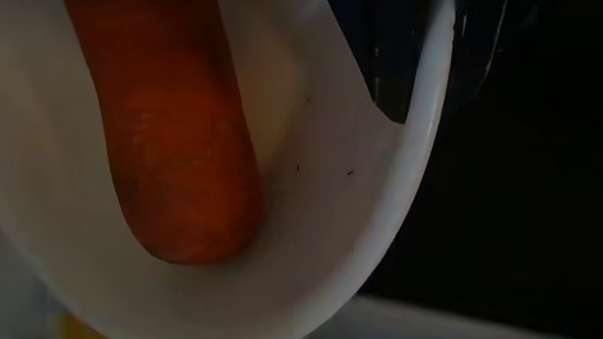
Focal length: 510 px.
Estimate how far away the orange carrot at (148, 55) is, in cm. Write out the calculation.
Real size ≈ 2.9 cm
Opposite edges: (89, 72), (226, 33)
Size in pixels = √((226 − 89)² + (72 − 33)²) = 142 px
Distance = focal length × real size / size in pixels = 510 × 2.9 / 142 = 10.4 cm
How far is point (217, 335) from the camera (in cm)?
10.4
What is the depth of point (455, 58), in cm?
7.4
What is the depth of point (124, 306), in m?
0.12
